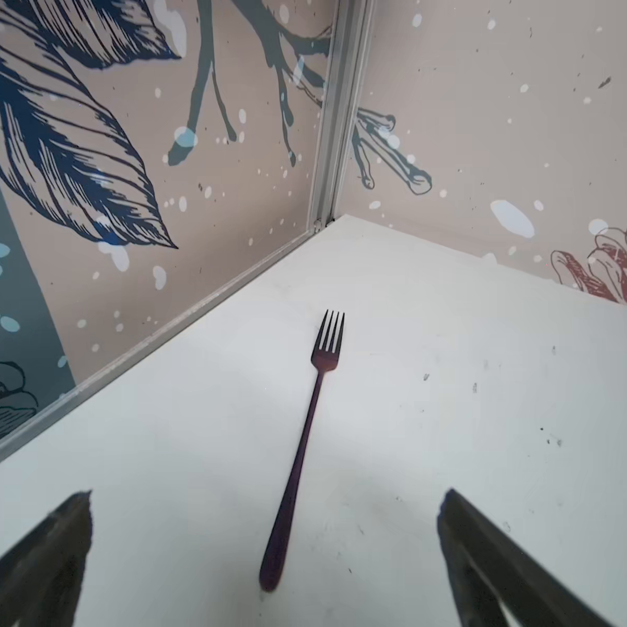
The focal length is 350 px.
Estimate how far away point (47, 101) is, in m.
0.24
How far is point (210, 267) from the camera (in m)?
0.44
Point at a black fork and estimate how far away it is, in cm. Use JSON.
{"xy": [305, 444], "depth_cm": 25.0}
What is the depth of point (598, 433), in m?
0.27
